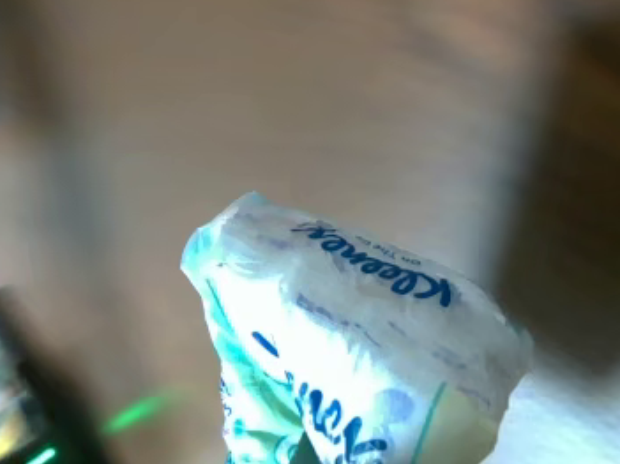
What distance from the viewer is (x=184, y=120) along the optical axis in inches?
7.83

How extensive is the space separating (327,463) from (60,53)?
0.239 metres

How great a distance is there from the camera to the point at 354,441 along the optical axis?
0.227 feet

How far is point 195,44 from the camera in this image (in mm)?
181

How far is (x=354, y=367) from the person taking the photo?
0.072 m

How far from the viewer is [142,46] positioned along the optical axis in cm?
20.5

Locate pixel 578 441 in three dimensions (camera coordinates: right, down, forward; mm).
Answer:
(59, 46, 119)

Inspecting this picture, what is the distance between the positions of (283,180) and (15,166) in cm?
25.0

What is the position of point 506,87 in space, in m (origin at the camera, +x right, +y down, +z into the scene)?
(0.038, -0.028, 0.109)

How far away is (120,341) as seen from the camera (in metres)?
0.316

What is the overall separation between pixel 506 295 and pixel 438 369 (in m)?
0.062

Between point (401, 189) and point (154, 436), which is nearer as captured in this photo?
point (401, 189)

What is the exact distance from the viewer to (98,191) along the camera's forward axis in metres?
0.274

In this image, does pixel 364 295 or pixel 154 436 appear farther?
pixel 154 436

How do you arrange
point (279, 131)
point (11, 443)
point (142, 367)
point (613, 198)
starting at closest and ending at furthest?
point (613, 198), point (279, 131), point (142, 367), point (11, 443)

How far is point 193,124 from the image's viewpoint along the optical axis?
196 millimetres

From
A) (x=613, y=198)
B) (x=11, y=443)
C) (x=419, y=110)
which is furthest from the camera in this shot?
(x=11, y=443)

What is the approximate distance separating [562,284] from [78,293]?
0.972 feet

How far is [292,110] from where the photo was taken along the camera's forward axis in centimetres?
15.7

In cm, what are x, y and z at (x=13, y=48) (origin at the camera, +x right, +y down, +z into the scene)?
(-14.4, -8.9, 29.6)

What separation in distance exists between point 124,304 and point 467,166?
221 millimetres

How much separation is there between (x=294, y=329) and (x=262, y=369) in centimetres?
1.7

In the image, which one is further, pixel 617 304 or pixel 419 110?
pixel 419 110
